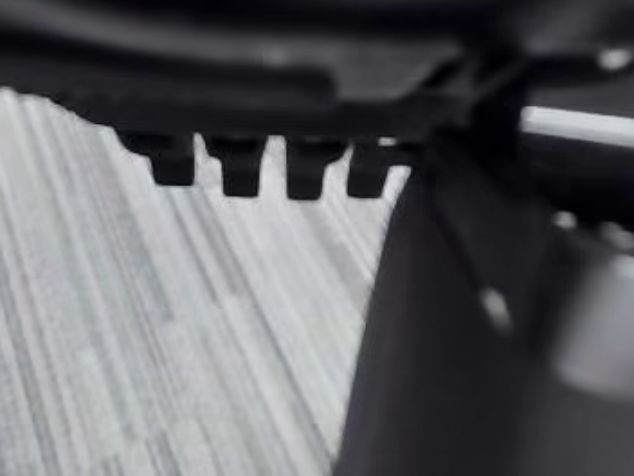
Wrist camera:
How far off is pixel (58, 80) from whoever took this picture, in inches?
2.2
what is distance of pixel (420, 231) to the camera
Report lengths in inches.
2.7
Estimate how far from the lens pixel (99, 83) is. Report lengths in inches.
2.3
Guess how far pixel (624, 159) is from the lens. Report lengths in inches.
2.3
